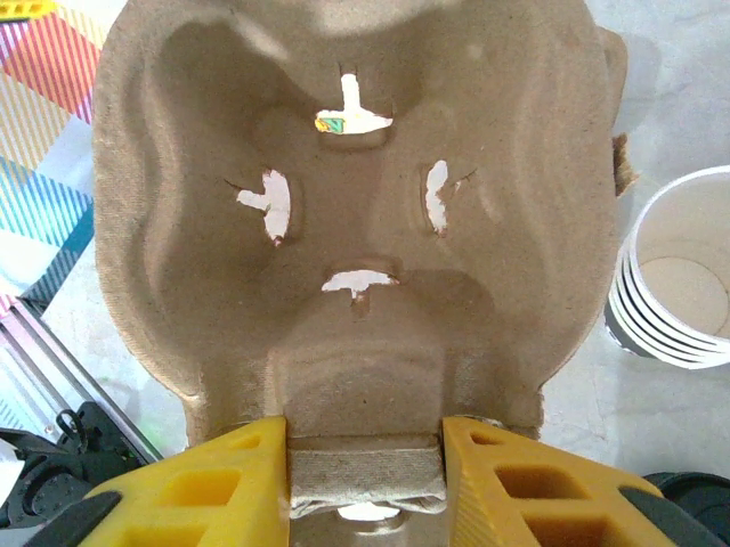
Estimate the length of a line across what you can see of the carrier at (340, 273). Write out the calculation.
True span: about 10.3 cm
Opposite edges: (99, 273), (611, 273)
Span in pixels = 611 - 99 = 512 px
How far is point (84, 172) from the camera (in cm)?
61.8
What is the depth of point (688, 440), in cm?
33.6
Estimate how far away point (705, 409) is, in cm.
33.7
